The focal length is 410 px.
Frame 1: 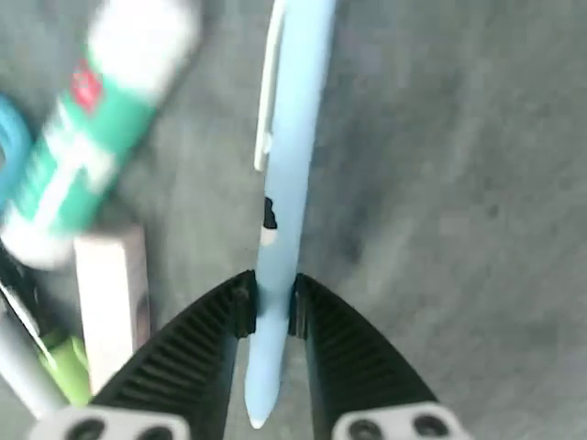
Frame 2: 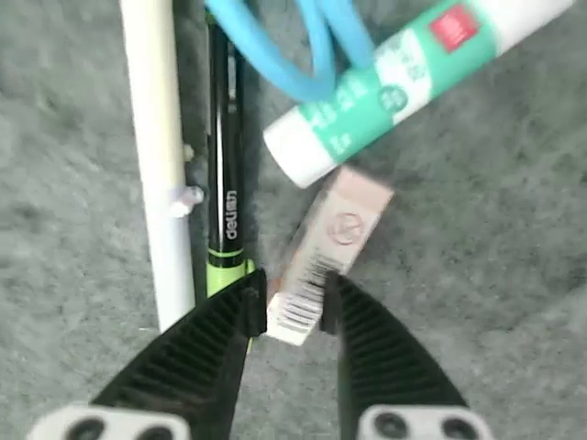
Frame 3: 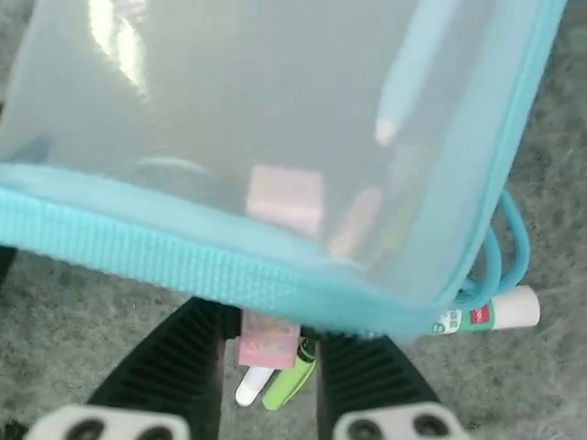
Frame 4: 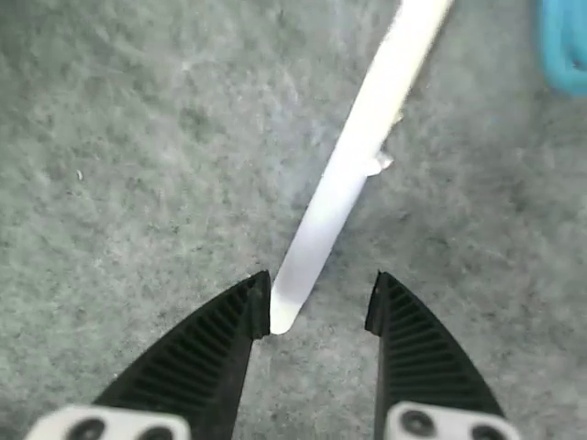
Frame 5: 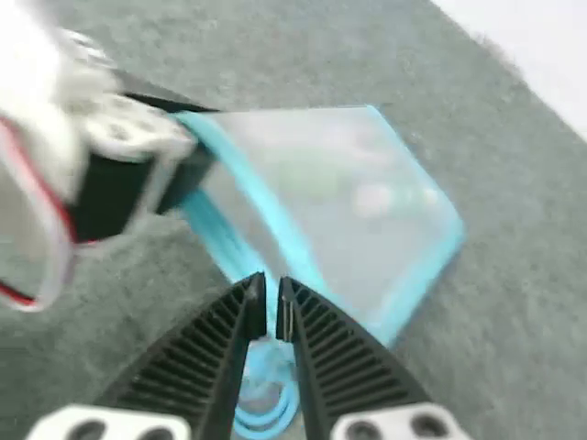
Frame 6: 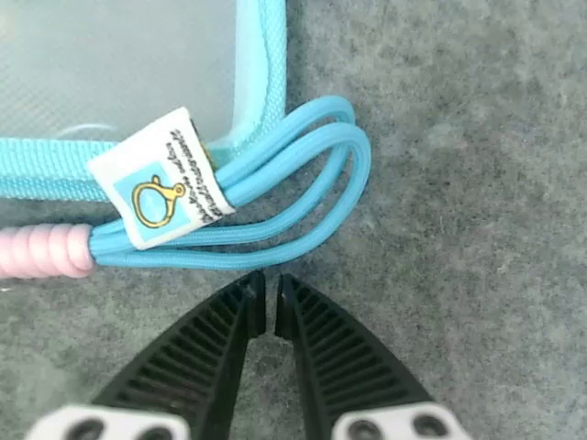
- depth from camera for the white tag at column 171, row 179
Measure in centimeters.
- 10.4 centimetres
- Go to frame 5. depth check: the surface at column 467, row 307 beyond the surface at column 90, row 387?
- Yes
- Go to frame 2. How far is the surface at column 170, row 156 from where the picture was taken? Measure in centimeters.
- 12.2 centimetres
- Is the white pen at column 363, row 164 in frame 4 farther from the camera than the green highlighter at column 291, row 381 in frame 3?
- No
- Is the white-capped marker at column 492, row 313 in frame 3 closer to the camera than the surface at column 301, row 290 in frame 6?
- No
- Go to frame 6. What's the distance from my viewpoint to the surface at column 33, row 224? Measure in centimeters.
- 12.5 centimetres
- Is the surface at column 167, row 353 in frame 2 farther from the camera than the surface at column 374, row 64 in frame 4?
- No
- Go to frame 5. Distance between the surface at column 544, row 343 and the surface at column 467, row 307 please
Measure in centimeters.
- 6.4 centimetres
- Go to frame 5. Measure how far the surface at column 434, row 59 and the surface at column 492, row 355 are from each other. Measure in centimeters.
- 26.8 centimetres
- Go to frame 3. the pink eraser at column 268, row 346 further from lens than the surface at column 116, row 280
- No
